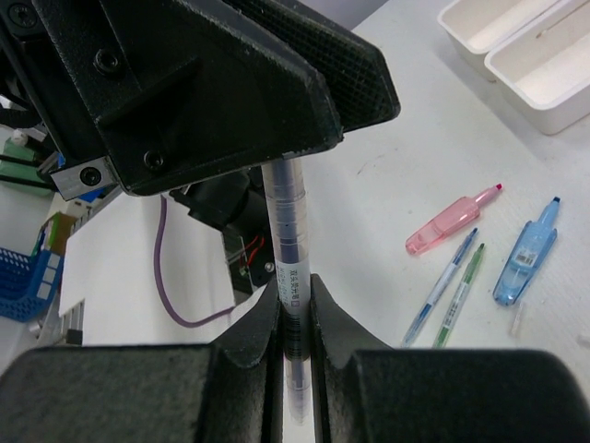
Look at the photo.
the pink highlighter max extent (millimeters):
117
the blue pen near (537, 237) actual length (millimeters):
114
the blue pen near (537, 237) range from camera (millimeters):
330
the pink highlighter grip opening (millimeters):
24
